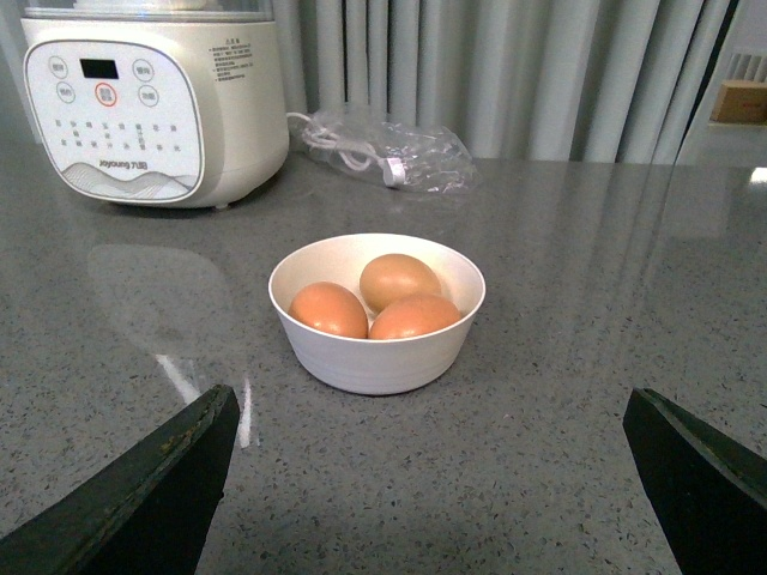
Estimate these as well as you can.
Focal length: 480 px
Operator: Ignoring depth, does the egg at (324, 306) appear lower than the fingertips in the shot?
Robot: No.
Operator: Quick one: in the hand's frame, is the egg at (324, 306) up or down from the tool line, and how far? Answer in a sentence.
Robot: The up/down move of the end effector in its own frame that lines it up with the egg at (324, 306) is 0.063 m down.
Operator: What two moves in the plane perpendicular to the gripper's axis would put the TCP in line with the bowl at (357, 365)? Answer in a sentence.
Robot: To center the bowl at (357, 365) on the tool axis, the gripper moves 0.021 m left and 0.078 m down.
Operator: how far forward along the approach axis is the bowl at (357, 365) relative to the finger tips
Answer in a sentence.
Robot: The forward offset of the bowl from the gripper's fingertips along the approach axis is 0.109 m.
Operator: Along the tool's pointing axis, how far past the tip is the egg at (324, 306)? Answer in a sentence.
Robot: In the pointing direction, the distance still to close between the jaws and the egg at (324, 306) is 0.140 m.
